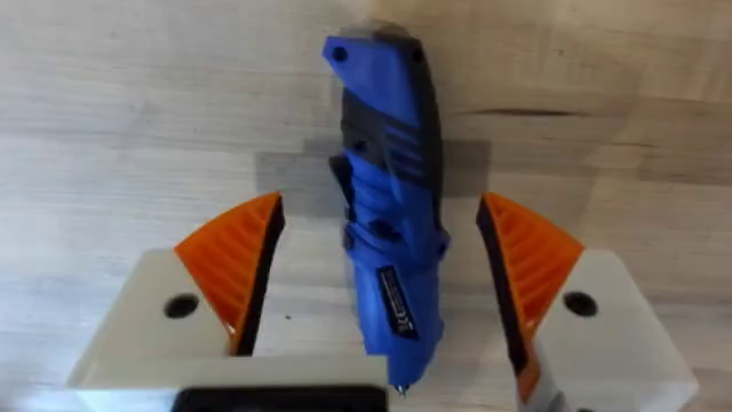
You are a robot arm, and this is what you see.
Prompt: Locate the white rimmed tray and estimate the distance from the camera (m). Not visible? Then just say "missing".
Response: missing

Prompt: Is there a screwdriver in this image? Answer yes or no.
Response: Yes

Prompt: How far into the scene is the point at (x=10, y=282), counting from the camera? Round it. Use a full sentence.
Response: The image puts the point at (x=10, y=282) at a depth of 0.27 meters.

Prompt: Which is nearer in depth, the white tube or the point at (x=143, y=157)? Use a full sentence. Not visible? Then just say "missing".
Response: missing

